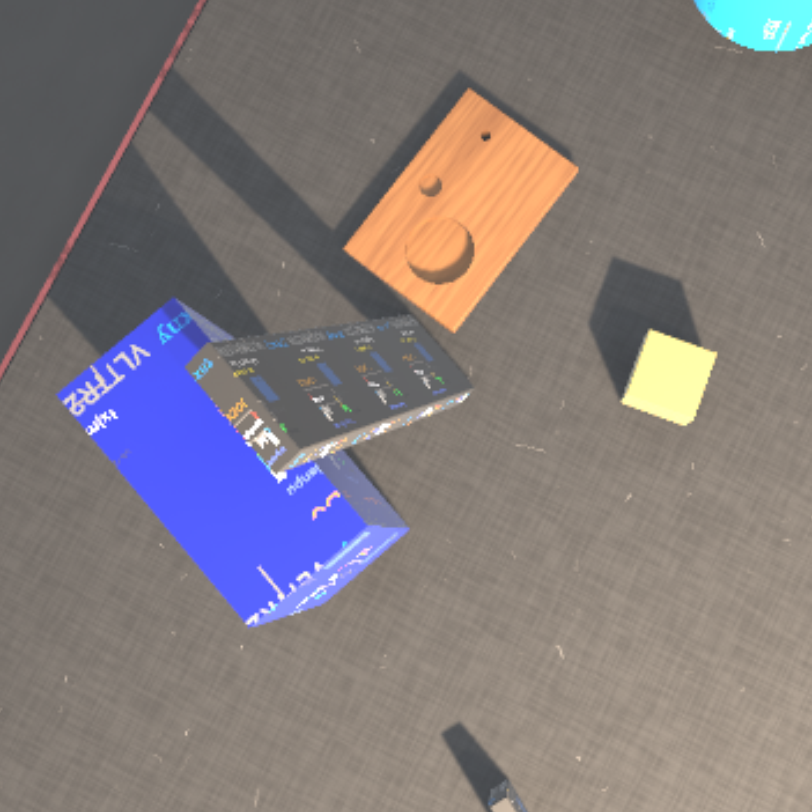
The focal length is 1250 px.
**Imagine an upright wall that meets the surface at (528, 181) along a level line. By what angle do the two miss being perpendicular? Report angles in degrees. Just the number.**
0

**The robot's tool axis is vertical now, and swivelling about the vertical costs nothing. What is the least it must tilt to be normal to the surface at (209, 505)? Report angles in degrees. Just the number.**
0

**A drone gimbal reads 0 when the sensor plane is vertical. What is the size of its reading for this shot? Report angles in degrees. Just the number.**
82

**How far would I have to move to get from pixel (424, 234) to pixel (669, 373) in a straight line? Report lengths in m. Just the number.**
0.136

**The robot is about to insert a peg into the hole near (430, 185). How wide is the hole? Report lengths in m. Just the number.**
0.011

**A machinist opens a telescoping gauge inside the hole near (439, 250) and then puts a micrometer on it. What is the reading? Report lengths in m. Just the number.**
0.033

